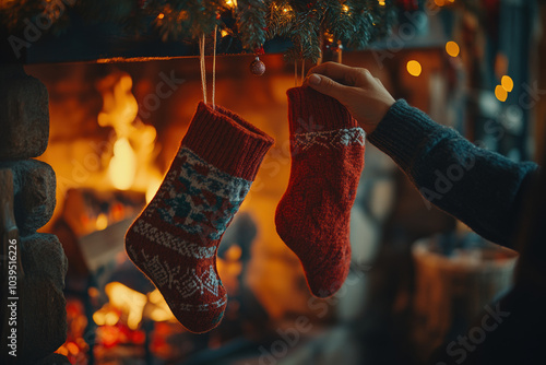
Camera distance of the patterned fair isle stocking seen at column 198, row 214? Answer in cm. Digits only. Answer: 96.5
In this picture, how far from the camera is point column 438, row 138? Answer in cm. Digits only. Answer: 94.6
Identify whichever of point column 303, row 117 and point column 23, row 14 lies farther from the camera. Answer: point column 303, row 117
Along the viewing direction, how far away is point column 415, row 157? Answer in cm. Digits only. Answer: 94.6
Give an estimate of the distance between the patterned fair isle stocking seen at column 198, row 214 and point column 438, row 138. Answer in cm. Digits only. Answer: 38.4
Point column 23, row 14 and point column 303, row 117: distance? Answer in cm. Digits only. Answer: 44.6
